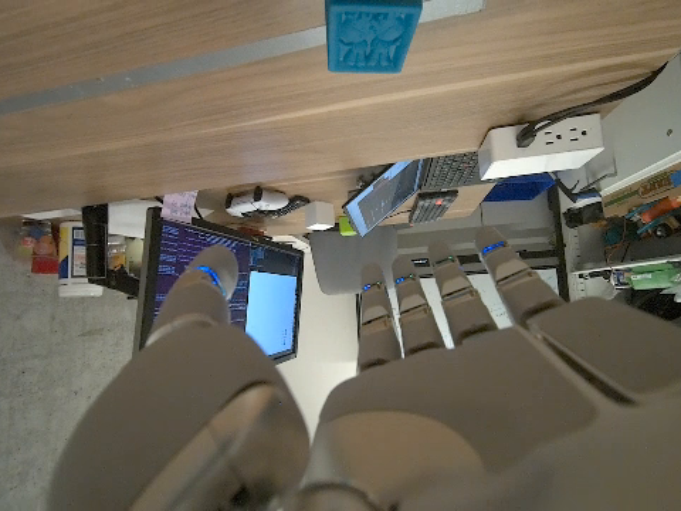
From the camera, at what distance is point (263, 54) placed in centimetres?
29.2

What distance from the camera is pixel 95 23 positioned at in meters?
0.25

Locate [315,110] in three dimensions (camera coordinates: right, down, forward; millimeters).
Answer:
(-28, -155, 376)

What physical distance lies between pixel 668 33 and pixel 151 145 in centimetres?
57.3

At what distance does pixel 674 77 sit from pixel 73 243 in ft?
6.87

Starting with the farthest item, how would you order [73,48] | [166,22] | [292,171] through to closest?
1. [292,171]
2. [73,48]
3. [166,22]

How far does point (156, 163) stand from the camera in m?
0.49

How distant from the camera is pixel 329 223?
3.162ft

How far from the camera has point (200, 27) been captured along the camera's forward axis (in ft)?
0.86

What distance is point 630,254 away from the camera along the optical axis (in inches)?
65.39

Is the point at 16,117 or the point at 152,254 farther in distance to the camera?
the point at 152,254

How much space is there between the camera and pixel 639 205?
4.504 feet

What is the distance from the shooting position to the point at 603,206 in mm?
1596

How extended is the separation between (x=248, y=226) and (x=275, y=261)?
0.21 m

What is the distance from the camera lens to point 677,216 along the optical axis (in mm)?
1317

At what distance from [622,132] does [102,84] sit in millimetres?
1859

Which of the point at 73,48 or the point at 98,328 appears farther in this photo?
the point at 98,328

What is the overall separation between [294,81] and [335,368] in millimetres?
2107

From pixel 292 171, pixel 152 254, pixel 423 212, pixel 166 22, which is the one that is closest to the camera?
pixel 166 22

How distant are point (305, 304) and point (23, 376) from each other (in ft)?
5.01

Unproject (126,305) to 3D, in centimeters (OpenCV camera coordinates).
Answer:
(-93.5, 20.6, 141.0)

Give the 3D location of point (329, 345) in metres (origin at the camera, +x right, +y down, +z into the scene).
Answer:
(-0.074, 0.603, 2.259)
